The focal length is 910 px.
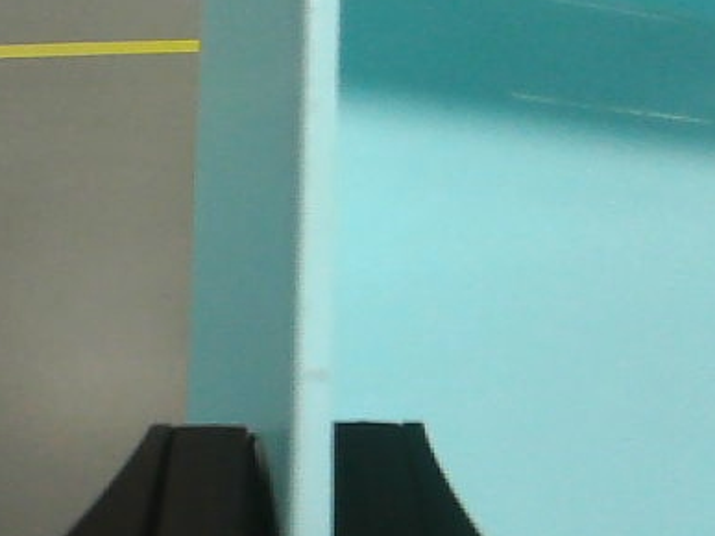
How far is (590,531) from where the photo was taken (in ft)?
0.716

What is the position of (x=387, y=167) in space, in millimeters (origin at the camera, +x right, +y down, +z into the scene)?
(7, -25, 226)

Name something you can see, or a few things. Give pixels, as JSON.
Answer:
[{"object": "blue bin", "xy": [586, 280]}]

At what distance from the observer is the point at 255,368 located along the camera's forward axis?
0.124 meters

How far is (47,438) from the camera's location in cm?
147.0

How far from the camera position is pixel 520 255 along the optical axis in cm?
22.9

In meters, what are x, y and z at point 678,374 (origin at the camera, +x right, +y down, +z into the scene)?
(0.078, 0.026, 0.235)

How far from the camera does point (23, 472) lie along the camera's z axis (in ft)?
4.707

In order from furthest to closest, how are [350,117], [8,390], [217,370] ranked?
1. [8,390]
2. [350,117]
3. [217,370]

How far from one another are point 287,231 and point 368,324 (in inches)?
4.11

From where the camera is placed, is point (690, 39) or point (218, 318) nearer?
point (218, 318)

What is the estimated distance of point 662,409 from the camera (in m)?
0.232

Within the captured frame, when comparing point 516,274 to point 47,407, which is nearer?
point 516,274

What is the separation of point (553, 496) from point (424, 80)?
104 mm

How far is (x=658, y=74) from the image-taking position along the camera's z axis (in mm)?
249

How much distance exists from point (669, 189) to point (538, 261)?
4.4 cm

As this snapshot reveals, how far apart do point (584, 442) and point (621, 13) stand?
0.116 m

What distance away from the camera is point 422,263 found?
0.719ft
